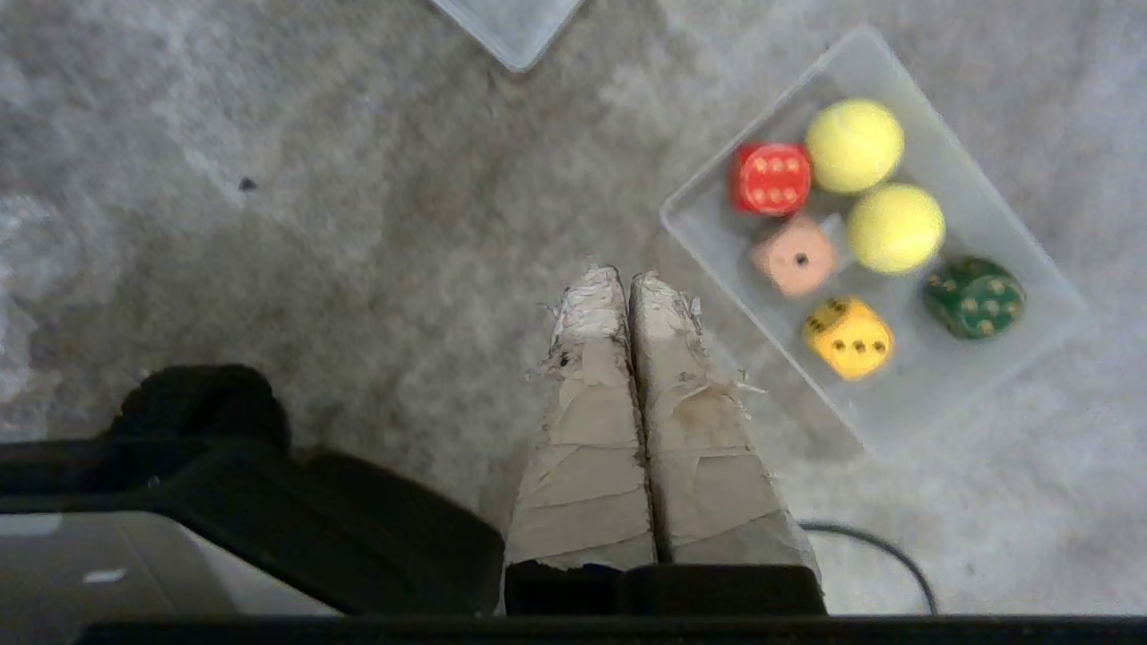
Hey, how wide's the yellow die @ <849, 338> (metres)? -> 0.065 m
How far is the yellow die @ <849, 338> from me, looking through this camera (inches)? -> 16.8 in
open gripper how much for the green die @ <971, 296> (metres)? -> 0.064 m
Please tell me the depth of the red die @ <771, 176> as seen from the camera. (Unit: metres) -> 0.401 m
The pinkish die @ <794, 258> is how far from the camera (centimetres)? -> 41.4 cm
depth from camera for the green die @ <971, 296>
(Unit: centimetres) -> 41.6 cm
